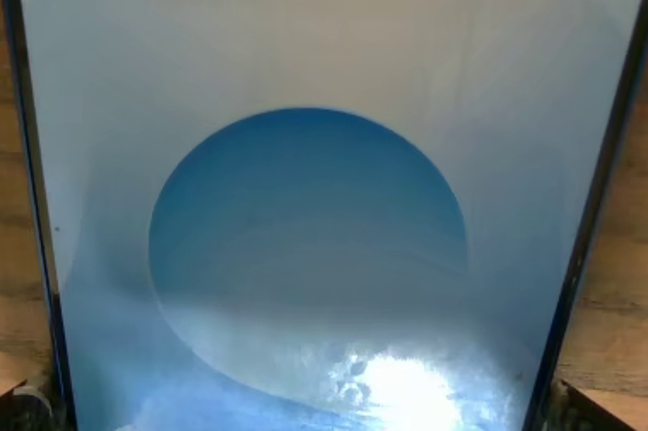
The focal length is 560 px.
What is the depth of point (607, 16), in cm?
6.4
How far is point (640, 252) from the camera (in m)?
0.084
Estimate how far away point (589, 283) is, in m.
0.086
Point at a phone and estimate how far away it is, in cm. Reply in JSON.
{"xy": [325, 77], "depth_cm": 6.7}
